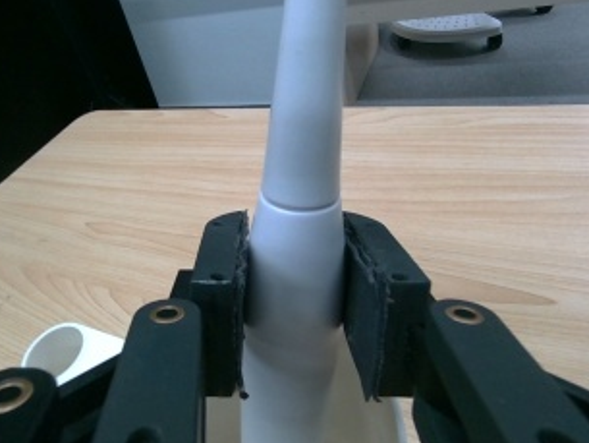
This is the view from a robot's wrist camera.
Operator: Okay, the surface at (72, 393) versus the surface at (516, 31): which one's closer to the camera? Use a full sentence.
Robot: Comparing how far the surface at (72, 393) and the surface at (516, 31) are from the camera, the nearer is the surface at (72, 393).
Operator: Let me check the distance from the surface at (367, 271) to the surface at (516, 31). Use a full sentence.
Robot: The estimated distance from the surface at (516, 31) to the surface at (367, 271) is 1.978 m.
Operator: Let me know the depth of the surface at (55, 289). Use a full sentence.
Robot: From the viewpoint of this photo, the surface at (55, 289) is 0.285 m away.
Operator: i need the depth for the surface at (97, 136)
Use a full sentence.
Robot: From the look of it, the surface at (97, 136) is 0.451 m from the camera.
